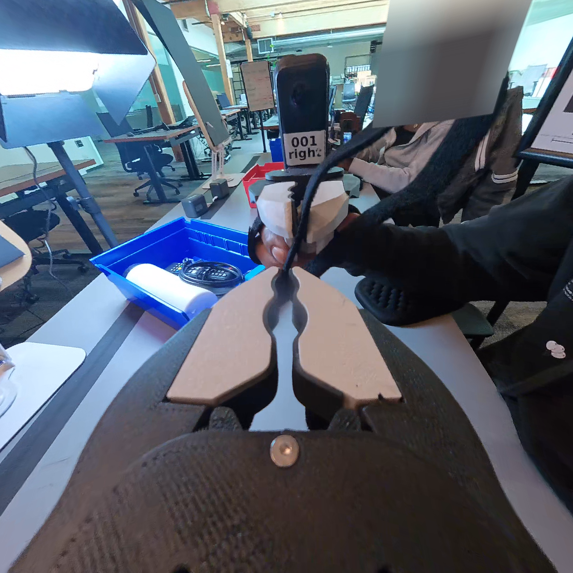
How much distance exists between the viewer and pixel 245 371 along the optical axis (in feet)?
0.232

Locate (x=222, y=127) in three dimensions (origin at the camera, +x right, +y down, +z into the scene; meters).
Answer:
(-0.290, -0.717, 1.084)

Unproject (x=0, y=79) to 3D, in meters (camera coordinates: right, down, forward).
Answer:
(-0.459, -0.332, 0.386)

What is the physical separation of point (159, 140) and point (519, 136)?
2.994 metres

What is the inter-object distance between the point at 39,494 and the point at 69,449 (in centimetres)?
4.2

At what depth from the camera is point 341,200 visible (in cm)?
15.4

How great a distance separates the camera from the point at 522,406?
0.864 feet

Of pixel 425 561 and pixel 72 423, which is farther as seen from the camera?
pixel 72 423

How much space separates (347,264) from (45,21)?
0.462 metres

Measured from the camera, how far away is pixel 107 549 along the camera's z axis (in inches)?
1.50

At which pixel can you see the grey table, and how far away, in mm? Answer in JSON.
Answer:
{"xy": [445, 352], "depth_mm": 353}

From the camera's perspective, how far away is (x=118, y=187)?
3.889 m

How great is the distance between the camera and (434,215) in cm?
101.0

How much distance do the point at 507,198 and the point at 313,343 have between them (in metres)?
1.153

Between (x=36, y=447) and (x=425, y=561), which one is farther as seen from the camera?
(x=36, y=447)

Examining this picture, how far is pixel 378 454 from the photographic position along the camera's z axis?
5.0 cm

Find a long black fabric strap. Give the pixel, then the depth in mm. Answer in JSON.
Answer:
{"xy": [412, 189], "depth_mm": 144}

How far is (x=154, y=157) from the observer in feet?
10.353

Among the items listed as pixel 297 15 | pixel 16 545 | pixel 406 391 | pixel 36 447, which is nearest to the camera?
pixel 406 391

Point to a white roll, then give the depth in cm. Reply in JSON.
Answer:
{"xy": [167, 285], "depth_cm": 41.5}

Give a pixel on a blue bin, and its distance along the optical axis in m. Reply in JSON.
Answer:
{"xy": [149, 248], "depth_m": 0.527}
